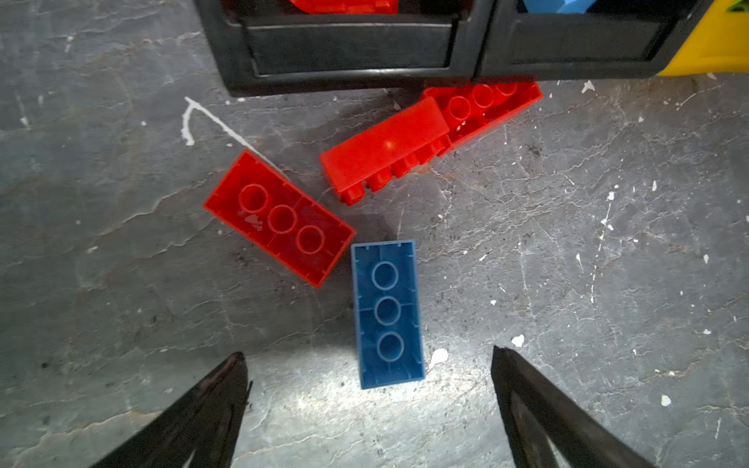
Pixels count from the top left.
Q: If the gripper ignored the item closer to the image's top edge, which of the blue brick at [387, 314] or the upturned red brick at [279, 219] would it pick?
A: the blue brick
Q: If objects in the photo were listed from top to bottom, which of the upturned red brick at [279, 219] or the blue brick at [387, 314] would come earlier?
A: the upturned red brick
